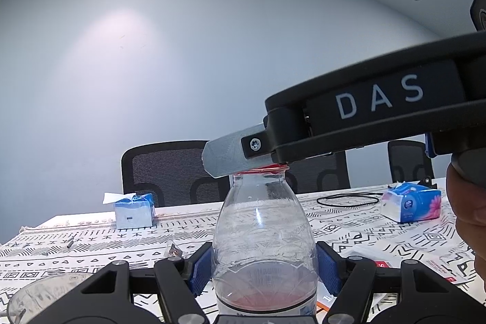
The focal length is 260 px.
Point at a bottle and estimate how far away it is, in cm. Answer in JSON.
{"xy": [264, 258], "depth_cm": 11.1}
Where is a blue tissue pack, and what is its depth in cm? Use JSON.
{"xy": [134, 212], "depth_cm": 60.4}
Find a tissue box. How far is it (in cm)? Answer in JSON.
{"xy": [406, 203], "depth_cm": 53.5}
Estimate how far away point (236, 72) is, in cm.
169.3
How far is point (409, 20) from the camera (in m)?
2.25
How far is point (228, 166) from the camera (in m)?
0.12
